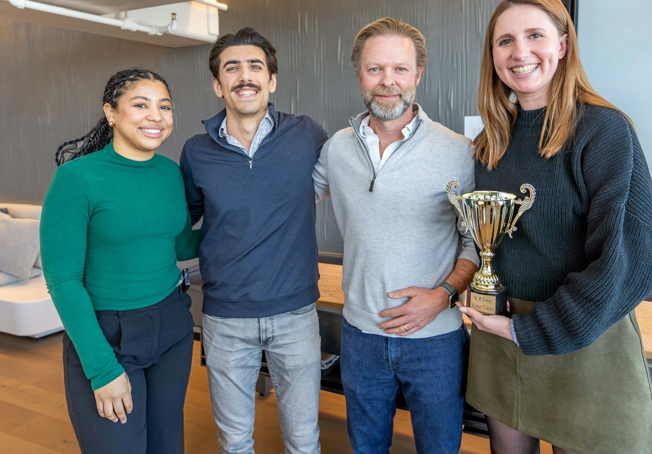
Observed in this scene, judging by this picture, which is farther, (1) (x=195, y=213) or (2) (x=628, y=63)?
(2) (x=628, y=63)

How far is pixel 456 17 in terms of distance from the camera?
264 cm

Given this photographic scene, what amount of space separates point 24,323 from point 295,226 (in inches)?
114

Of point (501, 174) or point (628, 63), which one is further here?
point (628, 63)

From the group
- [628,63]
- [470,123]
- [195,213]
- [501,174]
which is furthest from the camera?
[470,123]

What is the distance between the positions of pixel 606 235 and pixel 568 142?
0.24 meters

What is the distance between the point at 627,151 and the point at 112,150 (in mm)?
1291

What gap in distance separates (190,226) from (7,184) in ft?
14.3

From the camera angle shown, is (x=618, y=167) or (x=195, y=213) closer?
(x=618, y=167)

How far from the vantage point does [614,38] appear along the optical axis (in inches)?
88.7

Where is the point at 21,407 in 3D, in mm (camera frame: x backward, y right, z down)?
(-2769, -1645, 974)

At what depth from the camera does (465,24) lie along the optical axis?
262cm

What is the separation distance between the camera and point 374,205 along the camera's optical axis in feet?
4.78

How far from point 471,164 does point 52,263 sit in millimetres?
1151

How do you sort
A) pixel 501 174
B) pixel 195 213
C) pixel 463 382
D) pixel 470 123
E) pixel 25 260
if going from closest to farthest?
1. pixel 501 174
2. pixel 463 382
3. pixel 195 213
4. pixel 470 123
5. pixel 25 260

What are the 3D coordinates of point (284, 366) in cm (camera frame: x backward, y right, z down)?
(-166, -14, 46)

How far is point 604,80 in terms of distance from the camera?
2.31 meters

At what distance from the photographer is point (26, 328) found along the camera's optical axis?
360 centimetres

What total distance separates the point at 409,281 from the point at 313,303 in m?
0.39

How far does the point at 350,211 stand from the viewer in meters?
1.52

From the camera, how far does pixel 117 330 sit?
138cm

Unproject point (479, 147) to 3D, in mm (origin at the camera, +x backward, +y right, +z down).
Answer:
(-1349, 413, -215)

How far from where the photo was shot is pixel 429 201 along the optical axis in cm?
142
